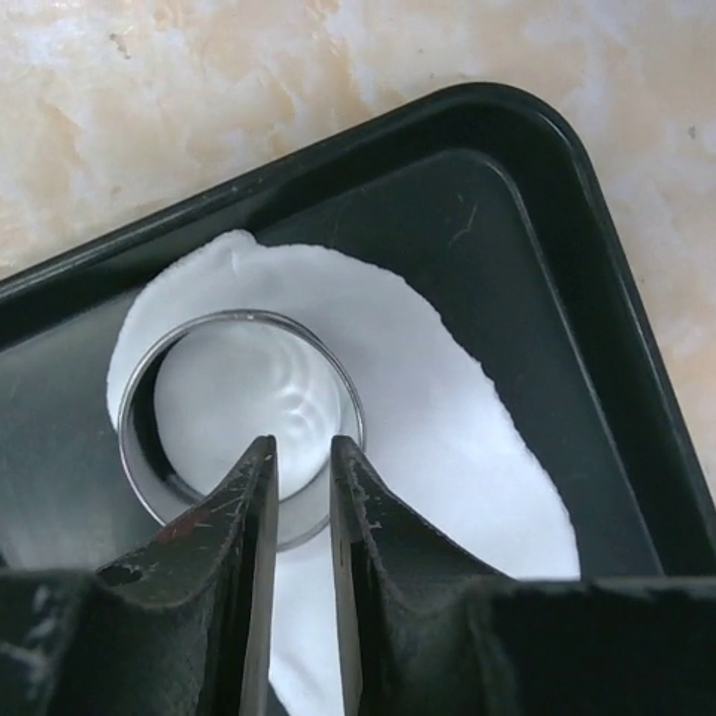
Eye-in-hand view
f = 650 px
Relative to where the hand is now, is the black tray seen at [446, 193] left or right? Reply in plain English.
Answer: Right, as far as I can tell.
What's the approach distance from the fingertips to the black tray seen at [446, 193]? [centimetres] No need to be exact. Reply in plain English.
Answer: 11cm along the approach axis.
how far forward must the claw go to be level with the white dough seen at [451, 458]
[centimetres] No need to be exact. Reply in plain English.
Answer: 4cm from the fingertips.
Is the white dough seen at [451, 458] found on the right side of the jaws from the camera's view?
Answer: yes
